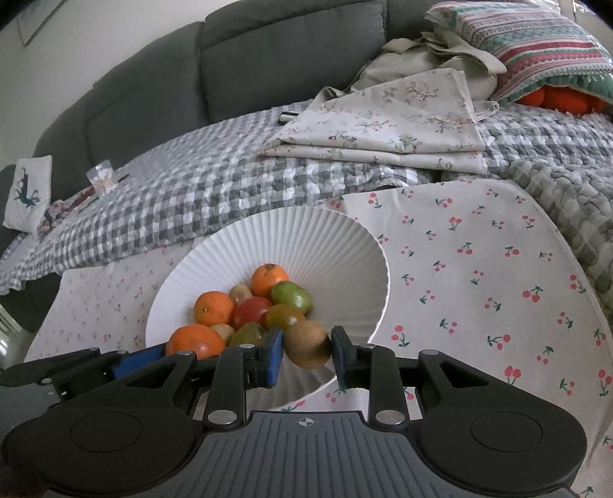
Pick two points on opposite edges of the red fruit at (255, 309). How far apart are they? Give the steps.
True span ≈ 3.6 cm
Endpoints: (230, 319), (272, 304)
Span in pixels = sqrt((272 - 230)^2 + (319 - 304)^2) = 45 px
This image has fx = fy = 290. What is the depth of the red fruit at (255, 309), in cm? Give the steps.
Depth = focal length * true span / span in pixels = 290 * 3.6 / 45 = 23.2 cm
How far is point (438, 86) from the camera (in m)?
0.349
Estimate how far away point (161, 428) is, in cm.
4.9
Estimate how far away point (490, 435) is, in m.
0.043
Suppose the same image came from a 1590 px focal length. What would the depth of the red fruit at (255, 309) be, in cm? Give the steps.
Depth = focal length * true span / span in pixels = 1590 * 3.6 / 45 = 127.2 cm
